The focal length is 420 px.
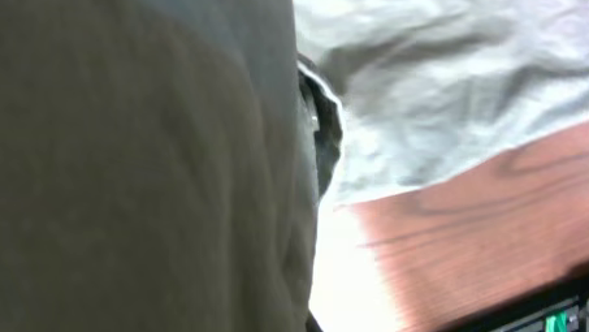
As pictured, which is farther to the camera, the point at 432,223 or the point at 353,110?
the point at 432,223

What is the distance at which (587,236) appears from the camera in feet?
1.526

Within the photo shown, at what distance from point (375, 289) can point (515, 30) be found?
0.837 ft

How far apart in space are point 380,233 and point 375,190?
44 millimetres

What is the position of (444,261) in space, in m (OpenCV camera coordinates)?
(0.140, 0.090, 0.423)

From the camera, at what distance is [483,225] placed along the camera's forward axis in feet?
1.380

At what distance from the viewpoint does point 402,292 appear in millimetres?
422

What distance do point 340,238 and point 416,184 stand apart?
0.082 meters

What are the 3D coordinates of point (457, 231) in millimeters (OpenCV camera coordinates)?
(150, 60, 414)

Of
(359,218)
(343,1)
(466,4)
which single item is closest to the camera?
(343,1)

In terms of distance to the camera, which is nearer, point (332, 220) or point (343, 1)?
point (343, 1)

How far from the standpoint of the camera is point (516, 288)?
18.22 inches

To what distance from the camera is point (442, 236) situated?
0.412 meters

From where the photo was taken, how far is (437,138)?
0.370m

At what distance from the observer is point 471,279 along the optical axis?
0.441 meters

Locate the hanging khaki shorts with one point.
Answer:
(68, 139)

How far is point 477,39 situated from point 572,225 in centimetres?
23.4

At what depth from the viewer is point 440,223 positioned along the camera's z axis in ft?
1.328
